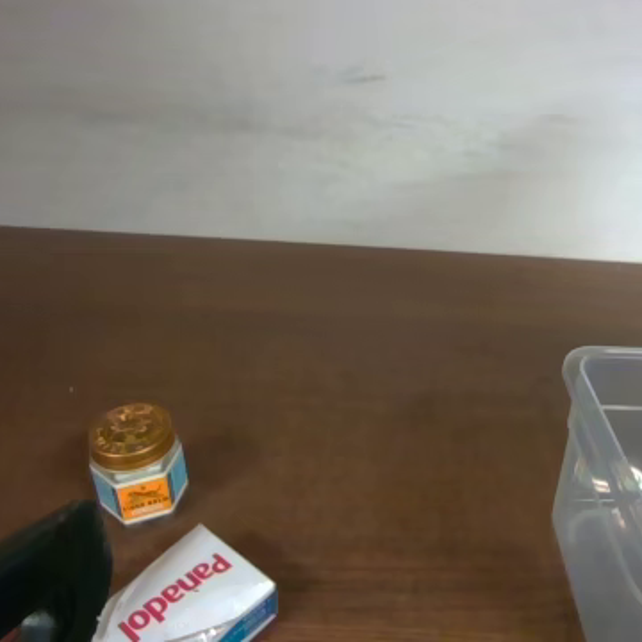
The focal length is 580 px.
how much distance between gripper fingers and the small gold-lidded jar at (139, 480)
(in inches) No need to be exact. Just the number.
9
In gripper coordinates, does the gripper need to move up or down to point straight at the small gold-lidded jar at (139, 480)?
down
